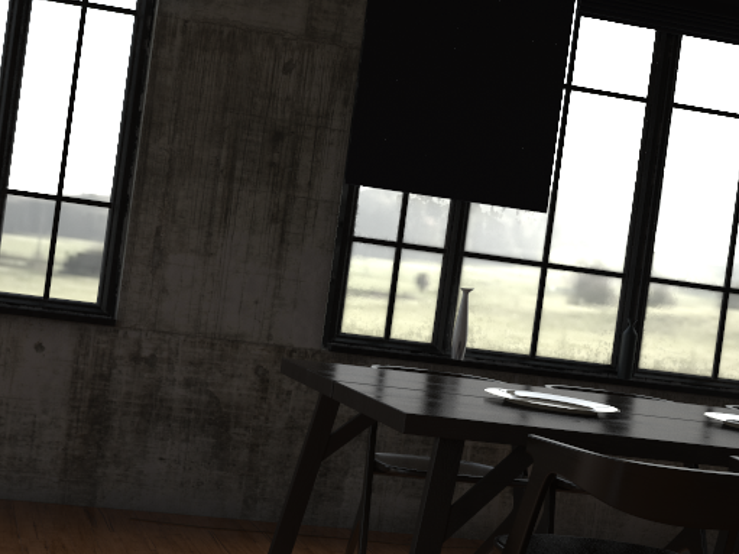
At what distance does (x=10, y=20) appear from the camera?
6.52 m

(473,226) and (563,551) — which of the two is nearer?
(563,551)

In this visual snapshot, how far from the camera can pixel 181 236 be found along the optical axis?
6771mm

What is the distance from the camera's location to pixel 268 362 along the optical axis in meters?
6.95

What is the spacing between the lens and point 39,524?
612 centimetres

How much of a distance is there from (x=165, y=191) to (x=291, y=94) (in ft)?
2.85

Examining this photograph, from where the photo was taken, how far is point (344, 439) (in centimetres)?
571

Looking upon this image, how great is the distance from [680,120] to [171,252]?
10.3 ft

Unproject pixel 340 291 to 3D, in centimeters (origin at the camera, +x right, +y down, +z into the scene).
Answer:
(-16, 8, 713)

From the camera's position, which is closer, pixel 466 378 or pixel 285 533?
pixel 285 533

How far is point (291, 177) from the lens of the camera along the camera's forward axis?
6943 mm

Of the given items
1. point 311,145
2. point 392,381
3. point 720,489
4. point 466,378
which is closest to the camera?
point 720,489

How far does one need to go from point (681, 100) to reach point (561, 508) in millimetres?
2494

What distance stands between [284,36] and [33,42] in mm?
1336

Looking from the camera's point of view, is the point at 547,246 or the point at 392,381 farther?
the point at 547,246

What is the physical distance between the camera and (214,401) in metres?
6.87

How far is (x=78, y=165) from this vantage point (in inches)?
263

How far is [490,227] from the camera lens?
7436mm

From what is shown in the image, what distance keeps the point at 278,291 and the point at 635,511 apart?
11.1 feet

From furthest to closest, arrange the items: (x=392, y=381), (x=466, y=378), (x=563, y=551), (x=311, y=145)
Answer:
(x=311, y=145) → (x=466, y=378) → (x=392, y=381) → (x=563, y=551)

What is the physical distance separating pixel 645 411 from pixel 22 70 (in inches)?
139

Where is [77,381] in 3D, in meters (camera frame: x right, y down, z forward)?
(-1.53, 0.55, 6.63)

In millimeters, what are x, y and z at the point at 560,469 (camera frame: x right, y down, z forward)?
(584, 593, 4048)
